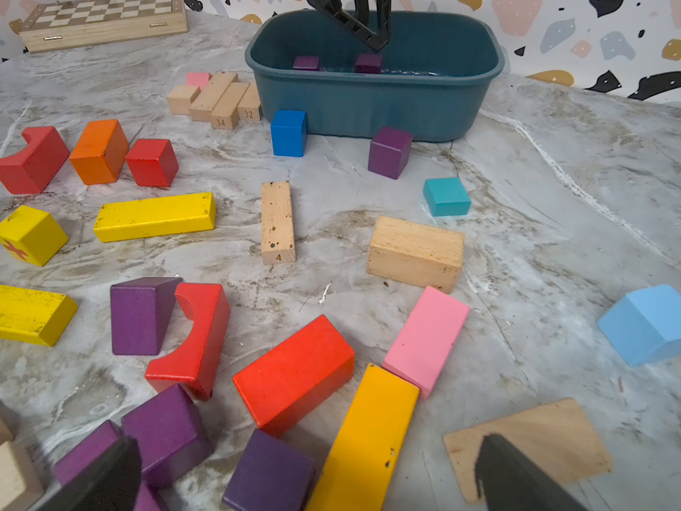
**With respect to the purple brick at (141,298), does a leftward slide of the gripper in the camera image move it away from it or toward it?**
toward it

**If a horizontal line sweeps down the photo from its top edge, which would it touch first, the light blue cube at (652,324) or the purple cube at (268,487)?**
the light blue cube

**A curtain drawn across the picture starting from the right side would cover which first, the purple brick at (141,298) or the teal cube at (446,196)?**
the teal cube

**Scanning upward from the bottom edge of the image, which of the purple brick at (141,298) or the teal cube at (446,196) do you hit first?**
the purple brick

**Asked to hand over the left-hand one of the two as seen in the picture, which would you give, the purple cube at (268,487) or the light blue cube at (652,324)?**
the purple cube

**A speaker who always confuses left and right asks for 'the left one' of the teal cube at (446,196) and the purple cube at (268,487) in this picture. Which do they actually want, the teal cube at (446,196) or the purple cube at (268,487)?**
the teal cube

